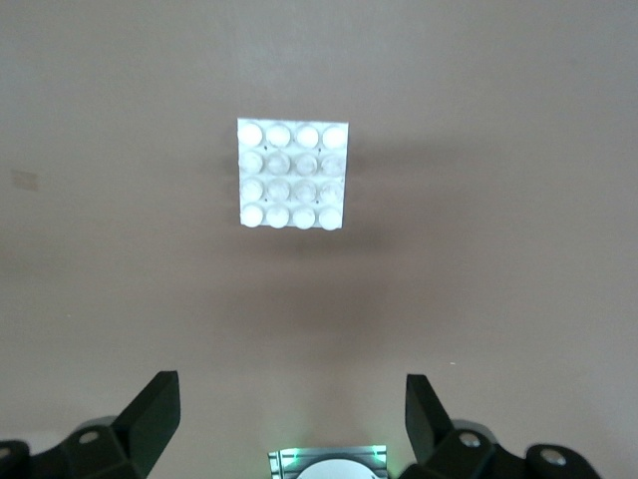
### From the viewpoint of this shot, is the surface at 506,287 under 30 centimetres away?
no

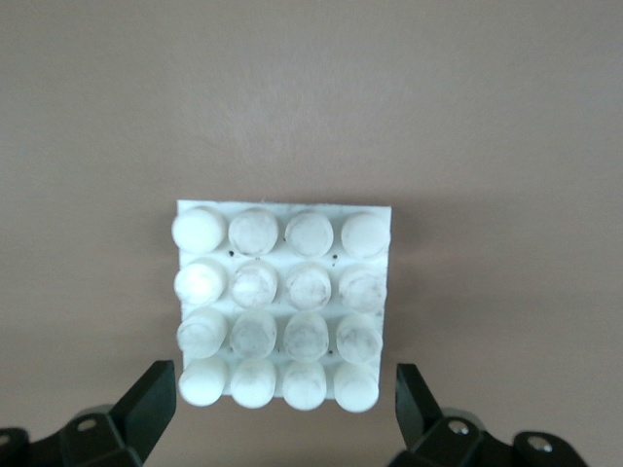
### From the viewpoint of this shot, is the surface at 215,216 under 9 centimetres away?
no

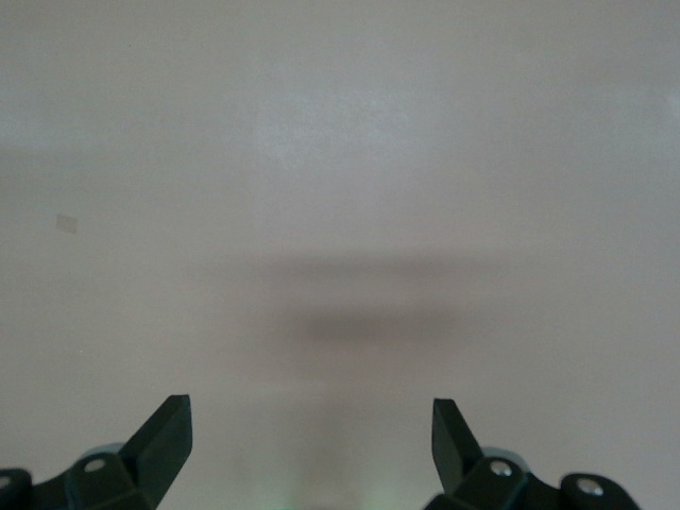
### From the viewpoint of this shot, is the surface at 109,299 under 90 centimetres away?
yes

